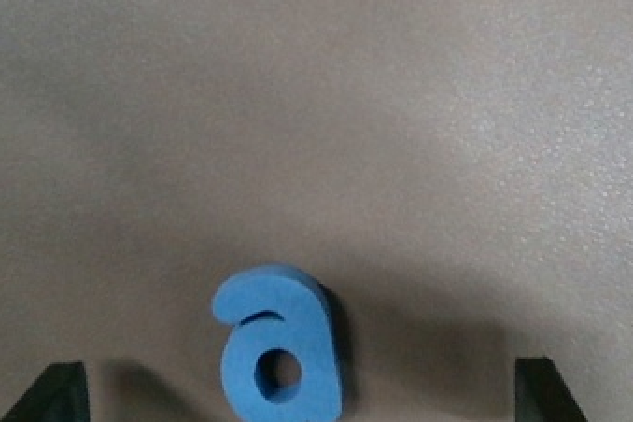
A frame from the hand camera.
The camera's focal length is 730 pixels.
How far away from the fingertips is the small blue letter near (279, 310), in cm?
2.4
